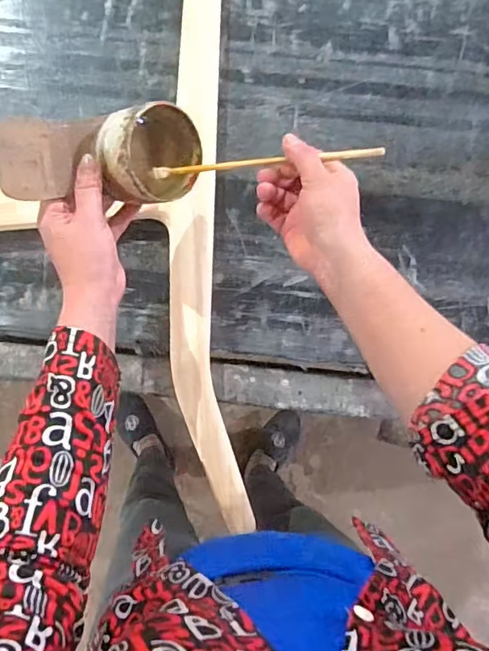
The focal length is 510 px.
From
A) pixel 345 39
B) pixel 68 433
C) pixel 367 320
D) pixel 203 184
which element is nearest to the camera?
pixel 68 433

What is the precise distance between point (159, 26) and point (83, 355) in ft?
1.391

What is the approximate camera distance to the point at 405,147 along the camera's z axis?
2.044ft

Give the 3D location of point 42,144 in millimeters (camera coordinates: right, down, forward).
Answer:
(-160, -143, 387)

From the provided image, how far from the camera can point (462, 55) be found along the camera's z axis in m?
0.629

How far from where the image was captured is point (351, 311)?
425 mm

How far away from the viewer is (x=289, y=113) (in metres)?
0.607

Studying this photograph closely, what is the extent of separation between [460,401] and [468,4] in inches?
19.78

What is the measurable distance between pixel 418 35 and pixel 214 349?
1.403ft

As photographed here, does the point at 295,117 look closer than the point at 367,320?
No

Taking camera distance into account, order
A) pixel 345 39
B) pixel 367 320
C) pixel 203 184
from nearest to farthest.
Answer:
1. pixel 367 320
2. pixel 203 184
3. pixel 345 39

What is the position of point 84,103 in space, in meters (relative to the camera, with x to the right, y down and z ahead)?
(-0.189, -0.259, 0.581)

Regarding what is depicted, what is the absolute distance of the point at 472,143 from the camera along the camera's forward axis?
631 mm

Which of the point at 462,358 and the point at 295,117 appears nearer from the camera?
the point at 462,358

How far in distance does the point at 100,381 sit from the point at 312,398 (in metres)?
0.299

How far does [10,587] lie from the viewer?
296 millimetres

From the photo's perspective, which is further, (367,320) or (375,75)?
(375,75)

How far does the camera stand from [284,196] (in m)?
0.477

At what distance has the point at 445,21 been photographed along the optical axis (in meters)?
0.625

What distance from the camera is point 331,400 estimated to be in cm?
62.2

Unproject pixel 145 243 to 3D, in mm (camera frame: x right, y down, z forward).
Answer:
(-117, -95, 585)

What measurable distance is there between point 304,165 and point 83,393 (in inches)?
10.17

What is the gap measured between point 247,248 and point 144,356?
6.82 inches
